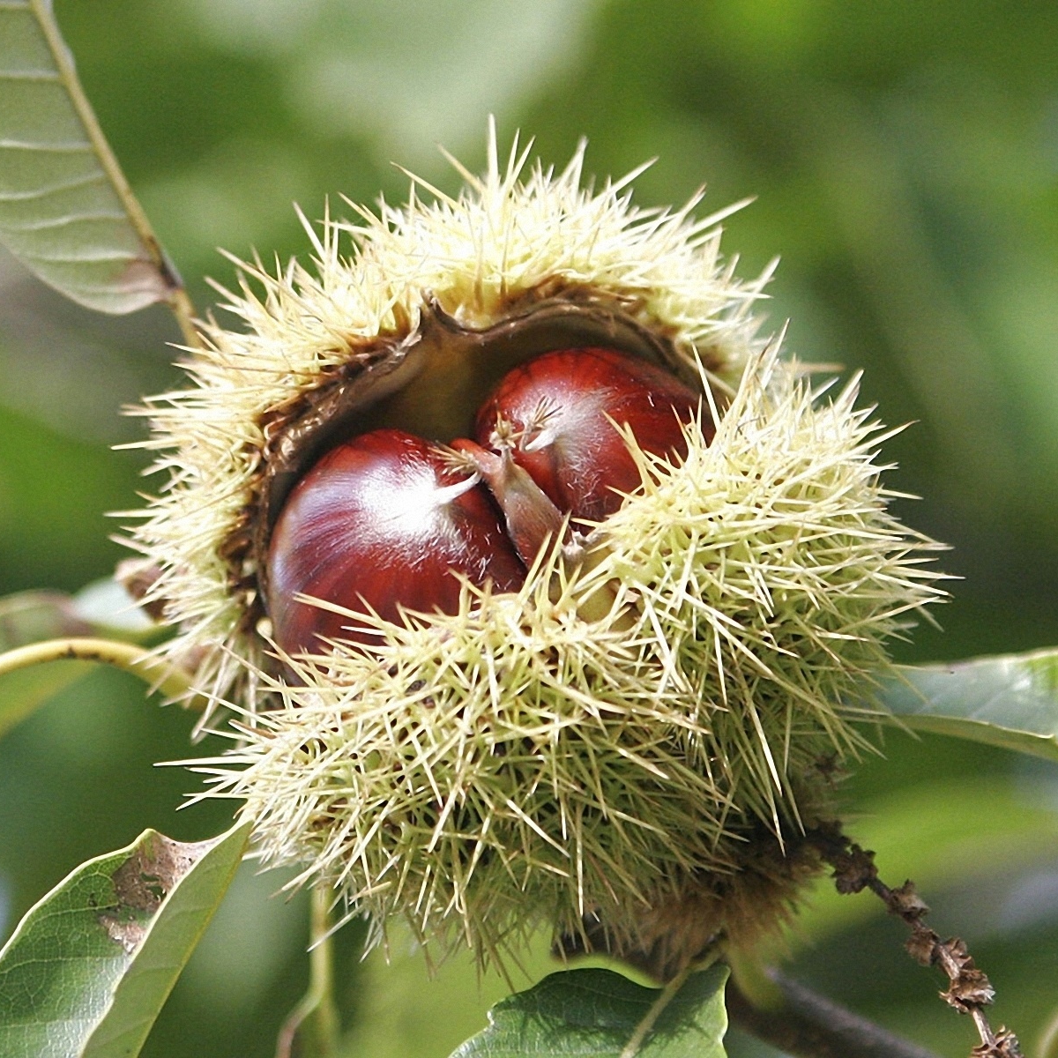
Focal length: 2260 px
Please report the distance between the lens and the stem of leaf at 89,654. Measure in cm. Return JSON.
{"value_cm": 26.8}
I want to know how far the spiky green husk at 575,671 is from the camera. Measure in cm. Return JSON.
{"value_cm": 22.2}
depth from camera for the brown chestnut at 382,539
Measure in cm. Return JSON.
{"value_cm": 23.8}
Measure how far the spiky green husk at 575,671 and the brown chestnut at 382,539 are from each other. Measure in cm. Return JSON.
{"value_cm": 2.8}
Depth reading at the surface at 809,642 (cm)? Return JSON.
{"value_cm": 23.1}
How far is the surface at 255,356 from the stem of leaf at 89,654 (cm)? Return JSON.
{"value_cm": 4.4}
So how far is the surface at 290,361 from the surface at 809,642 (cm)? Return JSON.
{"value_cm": 6.5}
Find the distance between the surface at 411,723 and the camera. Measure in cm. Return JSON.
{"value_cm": 22.3}
